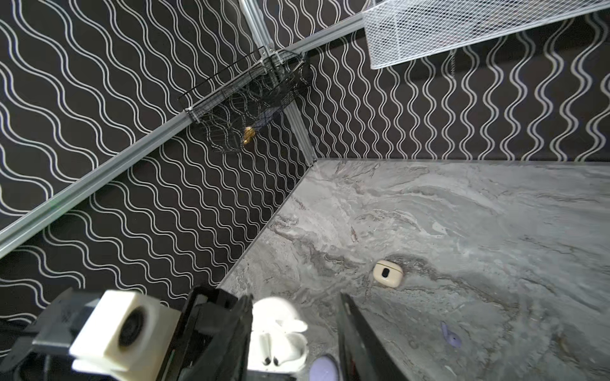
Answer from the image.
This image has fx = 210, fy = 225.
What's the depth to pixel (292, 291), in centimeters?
Looks like 50.5 cm.
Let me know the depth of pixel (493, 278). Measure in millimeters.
It's about 366 mm away.
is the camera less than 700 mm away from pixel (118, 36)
Yes.
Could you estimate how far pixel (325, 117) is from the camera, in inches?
Looks like 31.5 in.
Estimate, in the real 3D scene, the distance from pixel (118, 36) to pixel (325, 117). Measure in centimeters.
Close to 60.3 cm.
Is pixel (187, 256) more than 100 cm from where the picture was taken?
No.
